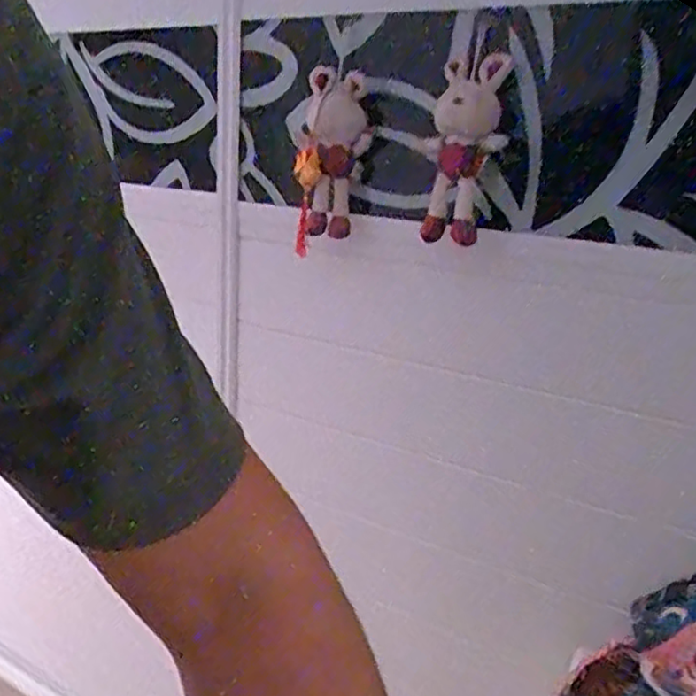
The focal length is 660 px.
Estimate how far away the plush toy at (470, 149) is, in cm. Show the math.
Edges: (484, 58), (471, 245)
Actual size ≈ 20.9 cm
Size in the image = sqrt((484 - 471)^2 + (245 - 58)^2) = 187 px
Depth = focal length * actual size / size in the image = 660 * 20.9 / 187 = 73.8 cm
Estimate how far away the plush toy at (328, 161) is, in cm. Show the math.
Edges: (334, 68), (301, 257)
Actual size ≈ 23.9 cm
Size in the image = sqrt((334 - 301)^2 + (257 - 68)^2) = 192 px
Depth = focal length * actual size / size in the image = 660 * 23.9 / 192 = 82.2 cm
